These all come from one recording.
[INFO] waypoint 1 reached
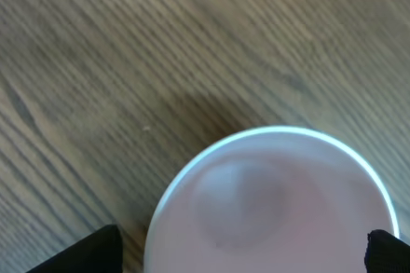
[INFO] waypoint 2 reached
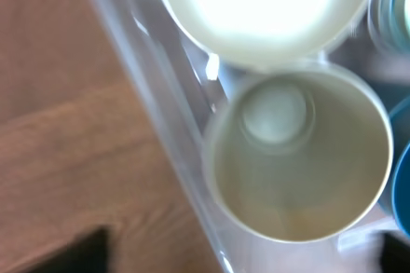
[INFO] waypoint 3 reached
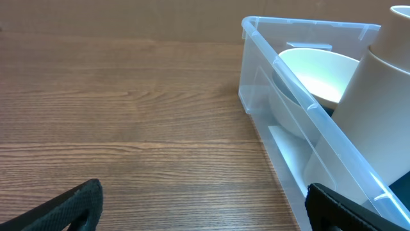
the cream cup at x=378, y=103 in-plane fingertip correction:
14 cm right, 1 cm up
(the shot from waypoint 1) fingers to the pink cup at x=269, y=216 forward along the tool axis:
6 cm
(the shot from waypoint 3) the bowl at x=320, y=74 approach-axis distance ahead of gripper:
30 cm
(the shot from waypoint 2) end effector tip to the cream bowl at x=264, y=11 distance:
24 cm
